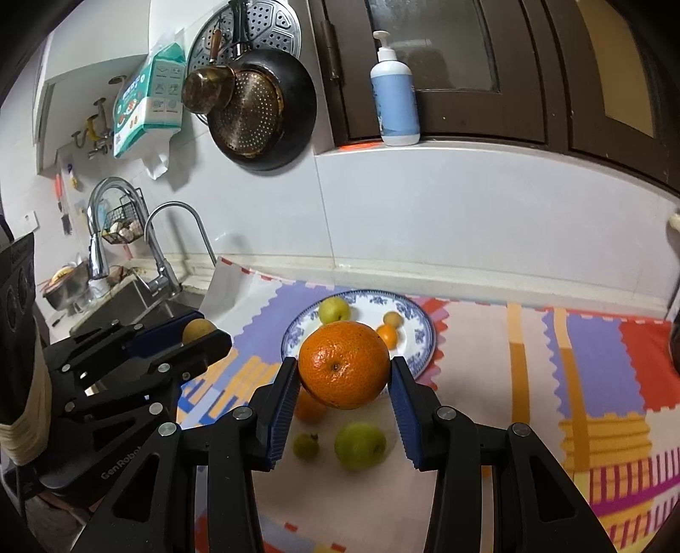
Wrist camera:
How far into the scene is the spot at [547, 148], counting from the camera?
26.5cm

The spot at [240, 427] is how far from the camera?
6.7cm

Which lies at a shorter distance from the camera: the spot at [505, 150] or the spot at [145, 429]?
the spot at [145, 429]

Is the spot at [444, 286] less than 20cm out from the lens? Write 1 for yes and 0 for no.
0

